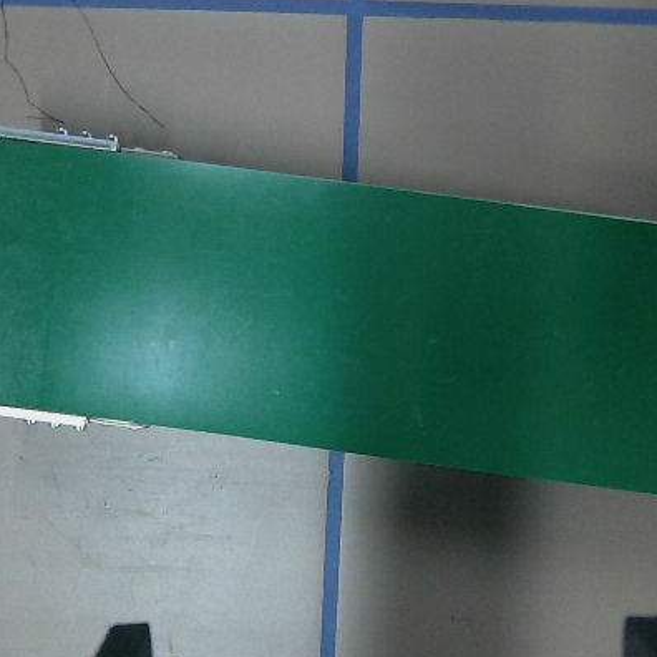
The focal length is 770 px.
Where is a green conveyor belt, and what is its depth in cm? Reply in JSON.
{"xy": [355, 317], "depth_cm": 42.8}
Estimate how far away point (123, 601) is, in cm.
51.4
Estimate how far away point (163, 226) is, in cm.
42.6
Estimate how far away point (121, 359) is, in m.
0.430
